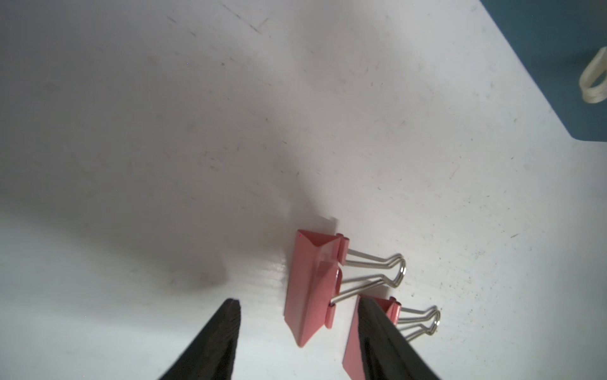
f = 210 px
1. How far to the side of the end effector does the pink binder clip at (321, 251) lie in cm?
Right by 1.0 cm
